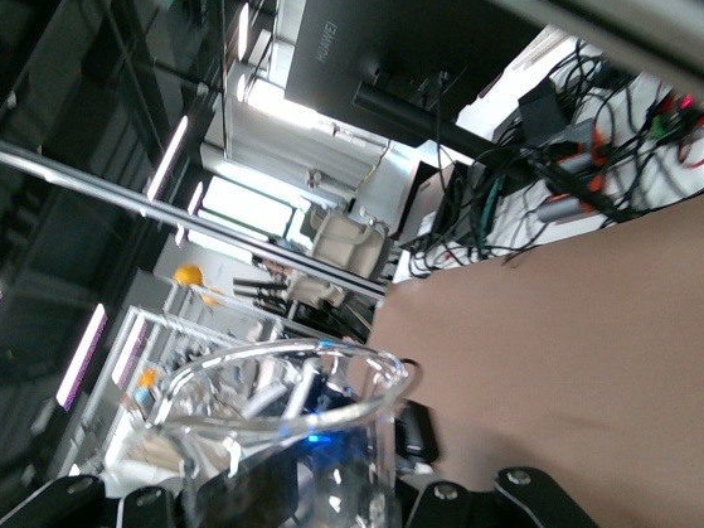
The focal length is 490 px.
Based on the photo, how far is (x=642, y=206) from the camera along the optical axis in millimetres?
547

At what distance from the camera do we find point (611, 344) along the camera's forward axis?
1.667 feet

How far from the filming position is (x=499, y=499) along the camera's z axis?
101mm

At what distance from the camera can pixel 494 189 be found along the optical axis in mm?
898

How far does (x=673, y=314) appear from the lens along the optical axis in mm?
449

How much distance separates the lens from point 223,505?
95 mm

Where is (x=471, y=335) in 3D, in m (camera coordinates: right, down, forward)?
(0.197, 0.119, 0.809)

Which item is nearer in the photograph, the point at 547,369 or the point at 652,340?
the point at 652,340

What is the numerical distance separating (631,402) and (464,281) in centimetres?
47.3

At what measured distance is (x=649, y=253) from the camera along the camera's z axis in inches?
19.85

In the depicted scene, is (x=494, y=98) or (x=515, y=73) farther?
(x=494, y=98)

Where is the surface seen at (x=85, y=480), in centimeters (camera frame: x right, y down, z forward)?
(-5.5, 4.5, 9.8)

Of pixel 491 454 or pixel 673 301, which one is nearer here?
pixel 673 301

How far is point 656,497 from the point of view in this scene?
39.8 centimetres

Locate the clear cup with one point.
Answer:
(295, 446)

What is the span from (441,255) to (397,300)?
0.765 feet

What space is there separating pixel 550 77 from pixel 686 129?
16.54 inches

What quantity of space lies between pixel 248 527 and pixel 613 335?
1.669ft
